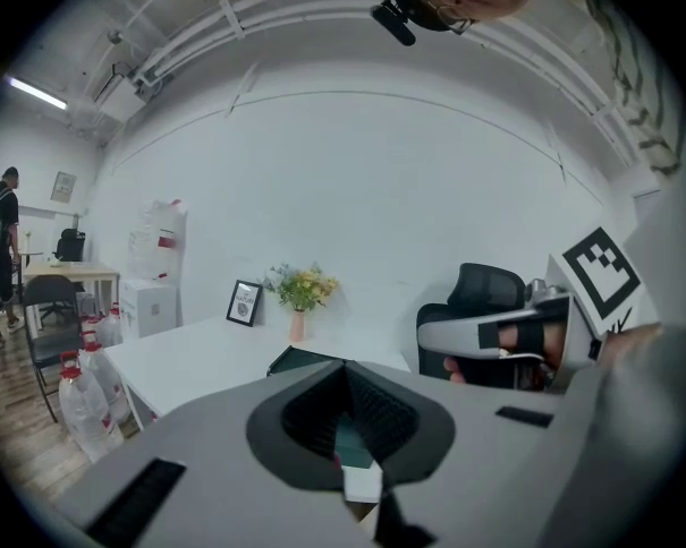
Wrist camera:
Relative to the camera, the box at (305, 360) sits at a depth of 41.4 cm.
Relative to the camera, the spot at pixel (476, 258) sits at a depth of 69.4 cm.
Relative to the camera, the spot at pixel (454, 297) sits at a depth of 56.6 cm.
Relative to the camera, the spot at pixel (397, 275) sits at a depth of 72.7 cm.
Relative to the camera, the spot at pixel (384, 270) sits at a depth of 73.2 cm.
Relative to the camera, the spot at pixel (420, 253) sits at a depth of 71.9 cm.
